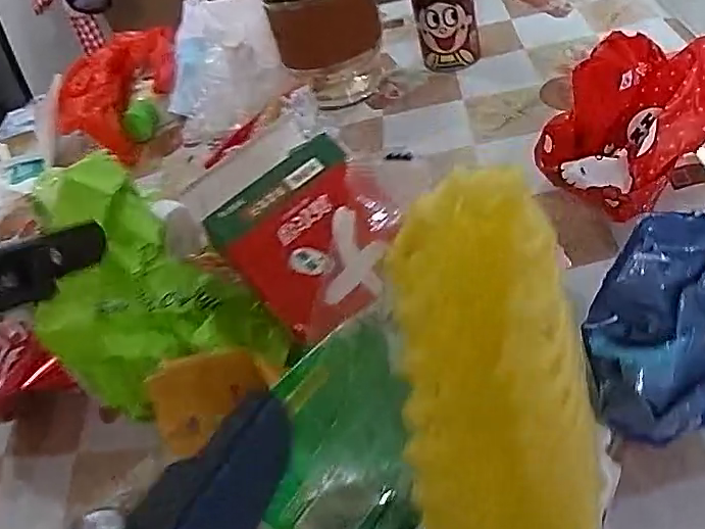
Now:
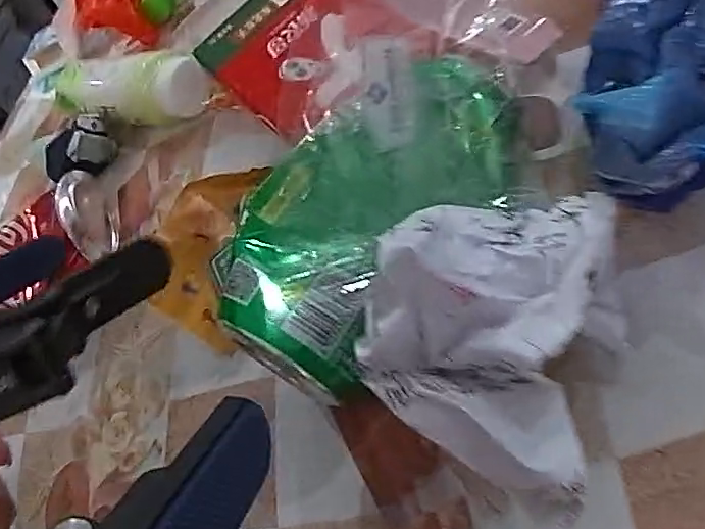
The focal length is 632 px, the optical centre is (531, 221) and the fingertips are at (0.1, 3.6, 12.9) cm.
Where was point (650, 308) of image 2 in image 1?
out of view
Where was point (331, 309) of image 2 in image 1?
[344, 510]
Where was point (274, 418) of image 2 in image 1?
out of view
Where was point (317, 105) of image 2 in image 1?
[326, 303]
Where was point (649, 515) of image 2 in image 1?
out of view
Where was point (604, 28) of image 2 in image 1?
[627, 280]
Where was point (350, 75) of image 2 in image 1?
[359, 275]
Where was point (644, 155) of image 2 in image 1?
[660, 410]
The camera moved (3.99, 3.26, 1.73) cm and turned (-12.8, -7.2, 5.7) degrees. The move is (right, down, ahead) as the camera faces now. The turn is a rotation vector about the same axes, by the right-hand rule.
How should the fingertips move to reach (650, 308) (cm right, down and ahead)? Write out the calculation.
Same point in image 1: out of view, so can't triangulate
Depth ≈ 21.5 cm
Right of the camera = (x - centre x) · depth / focal length = (650 - 531) · 21.5 / 632 = 4.0 cm
Down from the camera = (y - centre y) · depth / focal length = (308 - 221) · 21.5 / 632 = 3.0 cm
From the fingertips = (right, down, depth) - fingertips = (4.0, 3.0, 21.5) - (0.1, 3.6, 12.9) = (3.9, -0.6, 8.6) cm
Is that point where the fingertips would close? no
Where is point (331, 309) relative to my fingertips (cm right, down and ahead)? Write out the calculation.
Same point in image 1: (344, 510)
Lens distortion: large, but it has little effect on this depth
Corrected for the turn = (344, 510) rotated by (12.8, 7.2, -5.7) degrees = (458, 359)
Shift in x = 458 - 331 = 127 px
Pixels from centre = 458 - 531 = -73 px
Depth = (focal length · move right - pixels from centre · move ahead) / shift = (632 · 3.99 - (-73) · 1.73) / 127 = (2521.68 - (-126.29)) / 127 = 2647.97 / 127 = 20.9 cm
Right of the camera ≈ -6.9 cm
Down from the camera ≈ 3.0 cm
From the fingertips = (right, down, depth) - fingertips = (-6.9, 3.0, 20.9) - (0.1, 3.6, 12.9) = (-7.0, -0.6, 8.0) cm
Is that point where the fingertips would close? no
